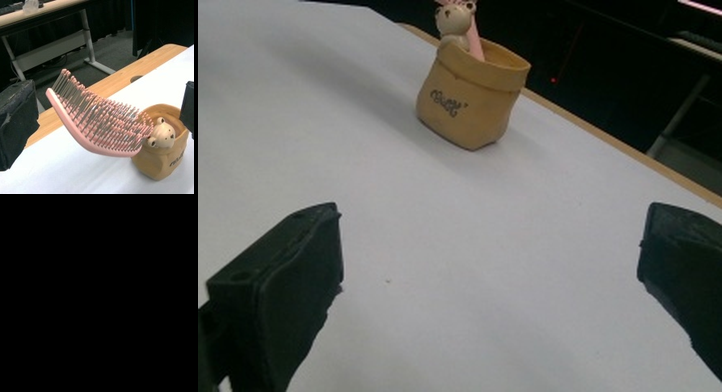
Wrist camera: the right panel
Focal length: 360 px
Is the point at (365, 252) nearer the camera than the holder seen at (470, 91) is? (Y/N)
Y

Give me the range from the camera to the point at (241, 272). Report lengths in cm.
~6.1 centimeters

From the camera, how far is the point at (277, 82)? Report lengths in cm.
~31.2 centimeters

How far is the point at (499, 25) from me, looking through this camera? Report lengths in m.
~1.605 meters

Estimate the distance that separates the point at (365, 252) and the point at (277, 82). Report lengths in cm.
~21.0 centimeters

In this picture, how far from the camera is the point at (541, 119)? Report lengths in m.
~0.427 meters

